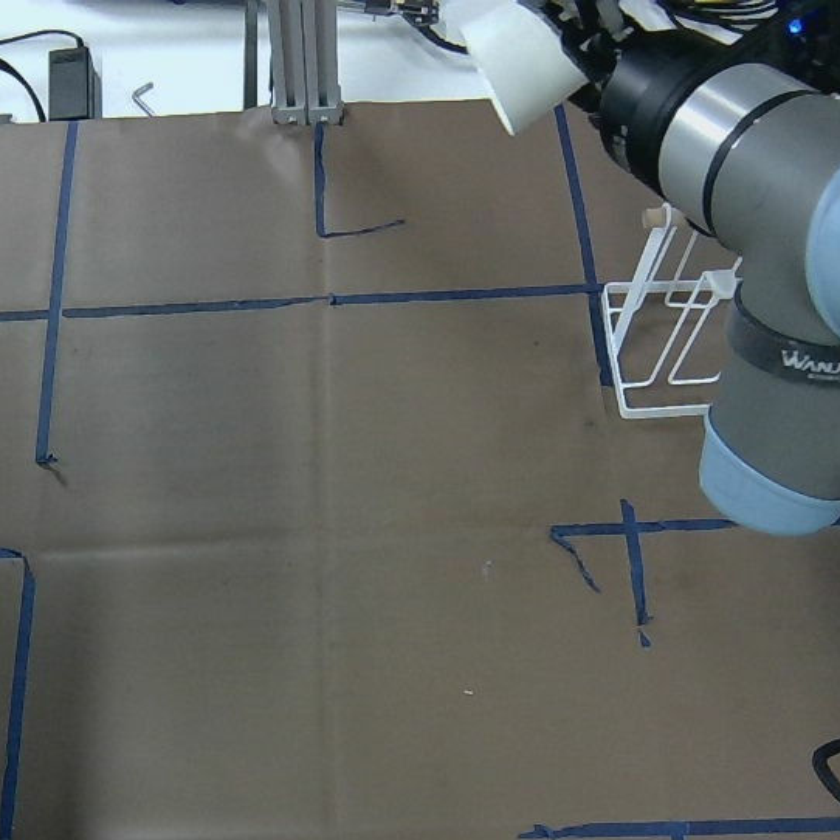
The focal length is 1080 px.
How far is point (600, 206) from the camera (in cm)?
100.6
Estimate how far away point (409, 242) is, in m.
1.003
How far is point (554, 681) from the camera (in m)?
0.828
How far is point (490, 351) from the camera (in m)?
0.948
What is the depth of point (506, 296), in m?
0.973
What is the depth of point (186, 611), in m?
0.864
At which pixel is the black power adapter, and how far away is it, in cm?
(75, 90), 119.3 cm
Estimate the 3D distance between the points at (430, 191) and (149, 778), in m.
0.607
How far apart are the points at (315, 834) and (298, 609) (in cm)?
17.6
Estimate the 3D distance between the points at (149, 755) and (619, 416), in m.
0.478
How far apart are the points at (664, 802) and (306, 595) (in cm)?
30.9
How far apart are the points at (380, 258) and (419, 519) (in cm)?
26.9
